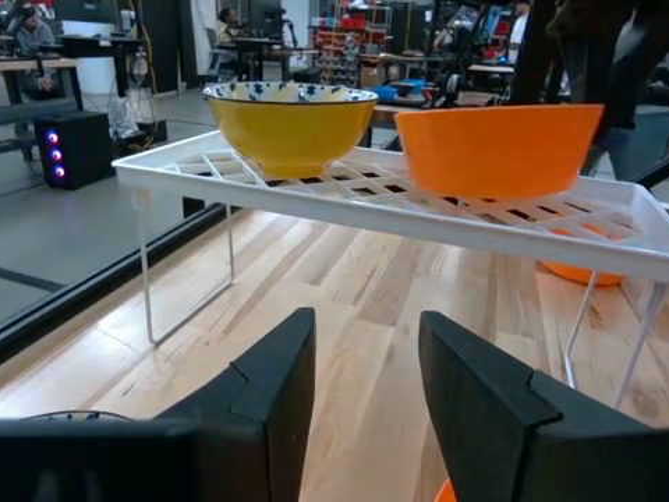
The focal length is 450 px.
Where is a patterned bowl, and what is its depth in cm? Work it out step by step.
Location: (293, 124)
Endpoints: (219, 129), (365, 129)
Span in the image = 365 - 219 = 146 px
Actual span: about 9.9 cm
Distance = focal length * actual span / span in the image = 450 * 9.9 / 146 = 30.5 cm
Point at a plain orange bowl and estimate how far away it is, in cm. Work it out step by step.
Location: (501, 152)
Endpoints: (498, 108), (498, 197)
Span in the image = 197 - 108 = 89 px
Actual span: about 4.8 cm
Distance = focal length * actual span / span in the image = 450 * 4.8 / 89 = 24.3 cm
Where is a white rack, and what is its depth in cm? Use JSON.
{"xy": [600, 227], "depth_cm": 26.7}
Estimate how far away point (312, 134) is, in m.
0.284
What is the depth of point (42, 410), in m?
0.308
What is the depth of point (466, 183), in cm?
24.8
